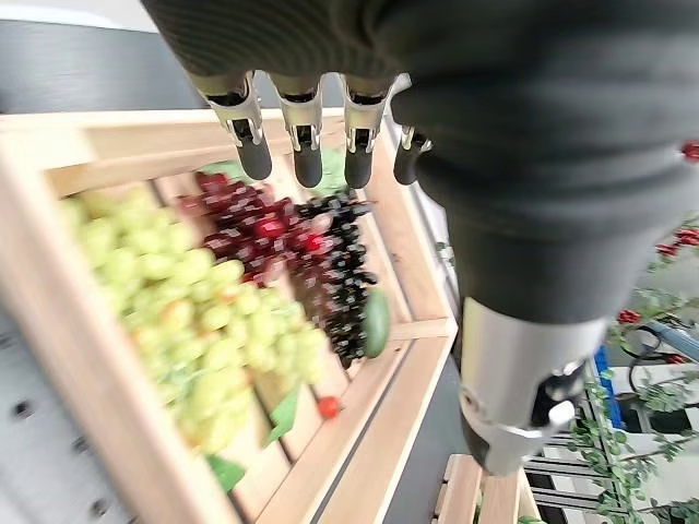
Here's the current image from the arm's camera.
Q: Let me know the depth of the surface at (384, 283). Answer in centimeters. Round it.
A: About 52 cm
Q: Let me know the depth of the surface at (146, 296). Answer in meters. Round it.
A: About 0.23 m
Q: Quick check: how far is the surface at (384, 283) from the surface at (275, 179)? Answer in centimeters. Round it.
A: About 22 cm
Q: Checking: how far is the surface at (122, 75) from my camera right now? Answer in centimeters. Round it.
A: About 31 cm
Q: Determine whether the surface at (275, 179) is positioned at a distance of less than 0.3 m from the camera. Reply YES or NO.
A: NO
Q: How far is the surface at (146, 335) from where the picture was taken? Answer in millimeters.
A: About 219 mm
